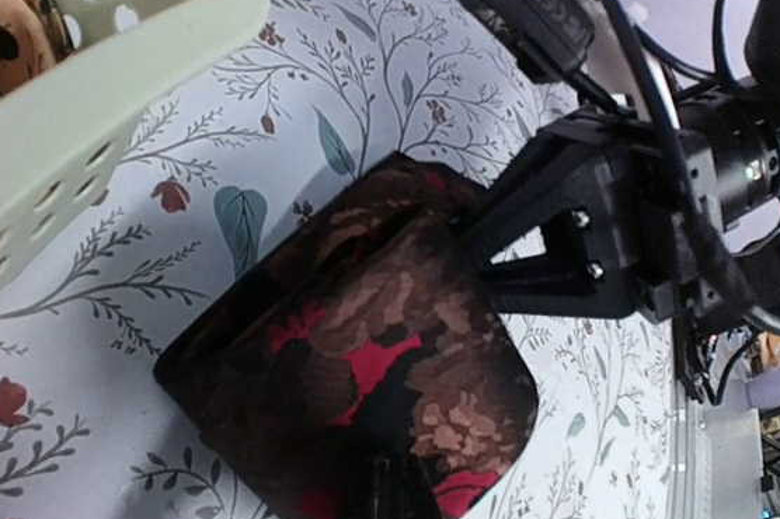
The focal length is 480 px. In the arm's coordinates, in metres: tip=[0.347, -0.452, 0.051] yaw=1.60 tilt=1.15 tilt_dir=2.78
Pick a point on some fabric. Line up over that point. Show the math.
Fabric: pixel (362, 342)
Going straight down, the gripper lands at: (284, 476)
Error right in the picture ≈ -0.011 m (as if seen from straight overhead; perspective puts the point's pixel right of the landing spot)
Error up in the picture ≈ 0.026 m
Picture right, in the arm's axes = (cos(yaw), sin(yaw)) = (cos(1.60), sin(1.60)) = (-0.029, 1.000)
Picture up, in the arm's axes = (-sin(yaw), cos(yaw)) = (-1.000, -0.029)
Move = error right · picture right + error up · picture up = -0.011 · (-0.029, 1.000) + 0.026 · (-1.000, -0.029) = (-0.026, -0.012) m
Goal = tip + move = (0.347, -0.452) + (-0.026, -0.012) = (0.321, -0.464) m
Length of the move = √((-0.026)² + (-0.012)²) = 0.029 m
Lined up to begin with (within 0.02 m)? 0.029 ≥ 0.02, so no
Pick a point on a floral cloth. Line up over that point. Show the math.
Floral cloth: pixel (79, 472)
Going straight down, the gripper lands at: (284, 476)
Error right in the picture ≈ -0.058 m
Error up in the picture ≈ -0.008 m
Picture right, in the arm's axes = (cos(yaw), sin(yaw)) = (cos(1.60), sin(1.60)) = (-0.029, 1.000)
Picture up, in the arm's axes = (-sin(yaw), cos(yaw)) = (-1.000, -0.029)
Move = error right · picture right + error up · picture up = -0.058 · (-0.029, 1.000) + (-0.008) · (-1.000, -0.029) = (0.010, -0.058) m
Goal = tip + move = (0.347, -0.452) + (0.010, -0.058) = (0.357, -0.510) m
Length of the move = √(0.010² + (-0.058)²) = 0.059 m
Lined up to begin with (within 0.02 m)? 0.059 ≥ 0.02, so no
